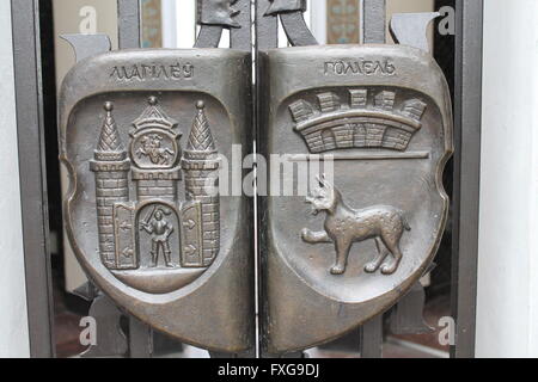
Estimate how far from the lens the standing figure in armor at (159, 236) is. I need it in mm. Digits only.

958

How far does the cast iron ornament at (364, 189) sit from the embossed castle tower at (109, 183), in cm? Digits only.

25.8

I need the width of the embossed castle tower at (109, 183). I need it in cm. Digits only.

3.3

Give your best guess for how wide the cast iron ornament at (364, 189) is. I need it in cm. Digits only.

19.2

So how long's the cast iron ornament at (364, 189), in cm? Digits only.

30.7

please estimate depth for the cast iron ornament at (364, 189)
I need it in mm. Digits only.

962

